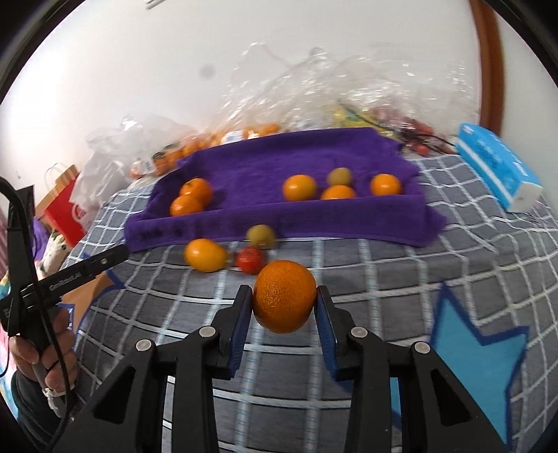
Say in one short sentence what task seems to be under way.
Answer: The gripper seems to be picking up or placing a round orange fruit.
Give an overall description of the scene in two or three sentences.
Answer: Black gripper fingers are at a round orange fruit above a table covered with a dark, white-striped checked cloth. Behind it are a purple box-like object and several small round items in orange, red and brownish green. Clear plastic bags and a blue and white package sit toward the back, and a dark hand-like shape with a black device is at the left edge.
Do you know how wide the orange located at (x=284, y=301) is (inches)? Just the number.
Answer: 1.3
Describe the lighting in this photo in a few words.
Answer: Bright and fairly even.
